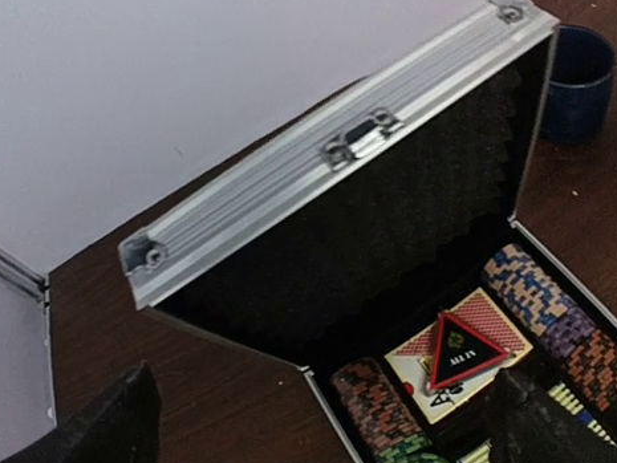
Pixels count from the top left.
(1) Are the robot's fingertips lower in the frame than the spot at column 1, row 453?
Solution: No
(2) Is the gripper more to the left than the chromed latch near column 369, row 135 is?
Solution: Yes
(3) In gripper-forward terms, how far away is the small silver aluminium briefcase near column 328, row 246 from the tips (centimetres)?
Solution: 12.1 centimetres
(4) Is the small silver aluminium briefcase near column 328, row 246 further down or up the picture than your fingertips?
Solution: Up
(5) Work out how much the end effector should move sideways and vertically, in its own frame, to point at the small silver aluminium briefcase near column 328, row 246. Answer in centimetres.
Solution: 0.3 centimetres right, then 4.0 centimetres down
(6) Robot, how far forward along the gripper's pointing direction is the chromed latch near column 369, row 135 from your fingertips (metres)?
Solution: 0.081 metres
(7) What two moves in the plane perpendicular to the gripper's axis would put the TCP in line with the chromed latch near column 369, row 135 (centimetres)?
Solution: 1.6 centimetres right, then 3.3 centimetres up
